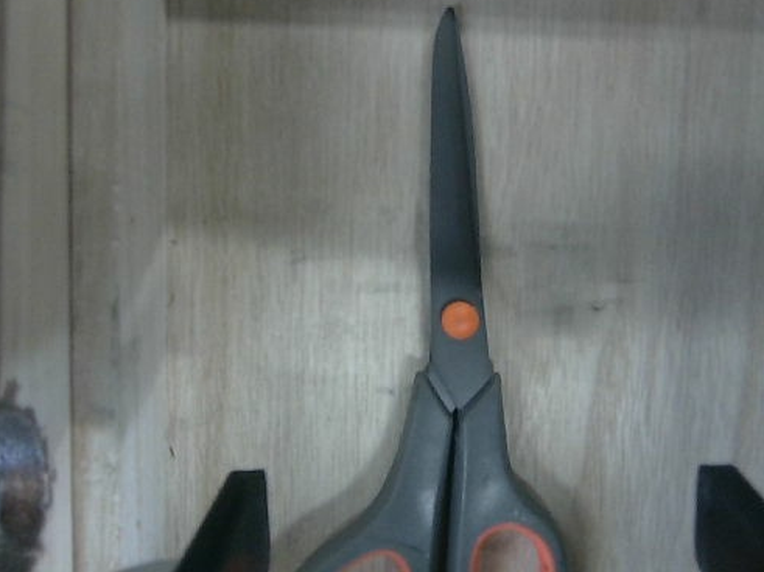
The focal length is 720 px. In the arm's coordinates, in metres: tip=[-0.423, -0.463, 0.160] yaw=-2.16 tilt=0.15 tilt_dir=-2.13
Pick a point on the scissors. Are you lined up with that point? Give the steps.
Scissors: pixel (453, 493)
Spot straight below the gripper: (448, 431)
Gap right in the picture: about 0.000 m
Gap up in the picture: about -0.017 m
Picture right, in the arm's axes = (cos(yaw), sin(yaw)) = (cos(-2.16), sin(-2.16)) = (-0.556, -0.831)
Picture up, in the arm's axes = (-sin(yaw), cos(yaw)) = (0.831, -0.556)
Move = gap right * picture right + gap up * picture up = 0.000 * (-0.556, -0.831) + (-0.017) * (0.831, -0.556) = (-0.014, 0.009) m
Goal = tip + move = (-0.423, -0.463) + (-0.014, 0.009) = (-0.437, -0.454) m
Length of the move = sqrt((-0.014)^2 + 0.009^2) = 0.017 m
Lined up (within 0.02 m)? 0.017 < 0.02, so yes
